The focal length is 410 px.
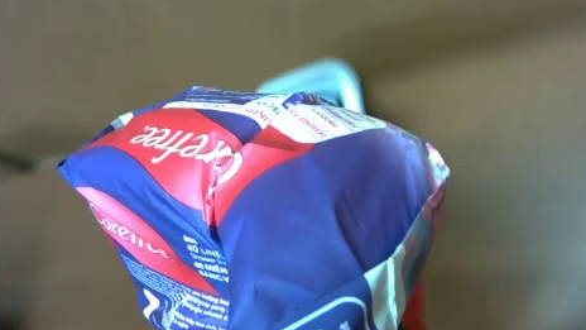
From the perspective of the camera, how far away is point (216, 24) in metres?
0.326

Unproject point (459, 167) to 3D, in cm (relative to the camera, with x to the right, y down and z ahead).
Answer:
(11.1, 0.2, 26.4)

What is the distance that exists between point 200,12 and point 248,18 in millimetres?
37

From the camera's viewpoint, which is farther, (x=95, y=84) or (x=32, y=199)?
(x=32, y=199)

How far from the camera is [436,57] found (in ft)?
0.994

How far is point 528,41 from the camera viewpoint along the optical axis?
26.1 cm

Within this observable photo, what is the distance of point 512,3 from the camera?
0.847 ft

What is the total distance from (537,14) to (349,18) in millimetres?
129

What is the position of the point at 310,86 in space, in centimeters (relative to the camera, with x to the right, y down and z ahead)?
(1.1, -4.8, 25.3)

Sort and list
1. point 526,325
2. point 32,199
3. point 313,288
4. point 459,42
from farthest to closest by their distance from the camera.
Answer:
point 32,199
point 459,42
point 526,325
point 313,288

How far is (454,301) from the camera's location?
0.239 m

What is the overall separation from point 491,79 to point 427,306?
6.21 inches

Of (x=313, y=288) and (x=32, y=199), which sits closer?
(x=313, y=288)

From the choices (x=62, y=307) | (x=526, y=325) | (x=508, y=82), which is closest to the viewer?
(x=526, y=325)

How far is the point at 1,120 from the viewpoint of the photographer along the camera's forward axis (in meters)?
0.606

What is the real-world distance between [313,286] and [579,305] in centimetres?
20.5

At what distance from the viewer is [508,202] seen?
0.778 feet

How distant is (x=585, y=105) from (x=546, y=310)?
0.397ft

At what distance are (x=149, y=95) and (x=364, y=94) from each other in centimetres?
24.8

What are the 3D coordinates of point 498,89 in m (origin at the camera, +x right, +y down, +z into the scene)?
(0.139, -0.051, 0.264)

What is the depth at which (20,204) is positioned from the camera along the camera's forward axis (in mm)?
745

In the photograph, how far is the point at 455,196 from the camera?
26.0cm

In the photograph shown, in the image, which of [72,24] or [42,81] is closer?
[72,24]
